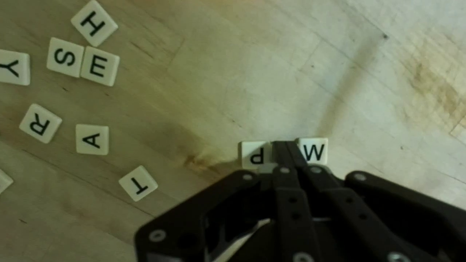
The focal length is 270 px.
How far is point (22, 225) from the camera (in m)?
0.182
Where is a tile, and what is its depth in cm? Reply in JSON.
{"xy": [41, 122], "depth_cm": 16.3}
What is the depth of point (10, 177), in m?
0.173
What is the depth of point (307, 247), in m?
0.072
